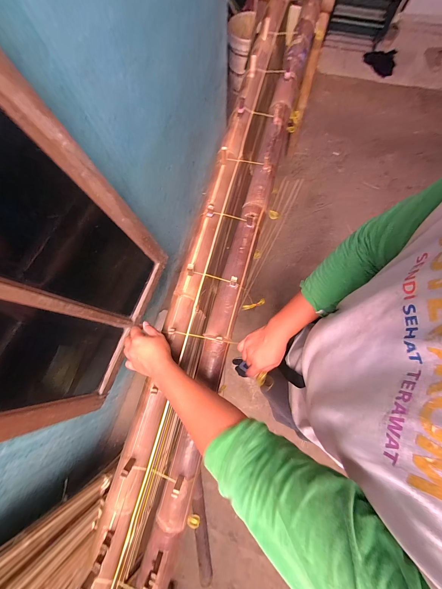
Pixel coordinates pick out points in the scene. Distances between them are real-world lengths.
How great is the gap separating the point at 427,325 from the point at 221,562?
66.15 inches

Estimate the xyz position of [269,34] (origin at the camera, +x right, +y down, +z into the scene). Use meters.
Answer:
(0.170, -0.911, 0.788)

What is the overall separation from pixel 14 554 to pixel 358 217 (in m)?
2.149

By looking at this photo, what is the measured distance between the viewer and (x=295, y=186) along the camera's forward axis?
168.1 cm

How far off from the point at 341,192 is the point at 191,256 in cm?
155.3

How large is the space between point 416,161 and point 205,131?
65.76 inches

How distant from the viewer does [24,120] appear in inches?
13.27

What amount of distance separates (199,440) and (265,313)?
1192 millimetres

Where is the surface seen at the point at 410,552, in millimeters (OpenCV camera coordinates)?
(130, 178, 155)

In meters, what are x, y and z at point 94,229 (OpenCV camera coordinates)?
(-0.404, -0.207, 0.718)

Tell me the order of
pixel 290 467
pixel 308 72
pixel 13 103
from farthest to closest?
pixel 308 72
pixel 13 103
pixel 290 467

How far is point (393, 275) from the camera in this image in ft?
0.864

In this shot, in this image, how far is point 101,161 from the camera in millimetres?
613

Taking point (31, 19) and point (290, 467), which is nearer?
point (290, 467)

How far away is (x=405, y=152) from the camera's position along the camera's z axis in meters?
1.770

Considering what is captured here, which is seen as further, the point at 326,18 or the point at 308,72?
the point at 308,72

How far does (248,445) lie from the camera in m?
0.322

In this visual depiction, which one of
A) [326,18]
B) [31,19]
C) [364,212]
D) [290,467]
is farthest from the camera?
[364,212]

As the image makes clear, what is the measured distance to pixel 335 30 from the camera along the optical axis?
1840 mm

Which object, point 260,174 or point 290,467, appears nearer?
point 290,467

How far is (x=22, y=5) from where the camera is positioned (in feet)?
1.189

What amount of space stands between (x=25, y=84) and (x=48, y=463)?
1.092 m

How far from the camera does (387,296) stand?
0.253 m
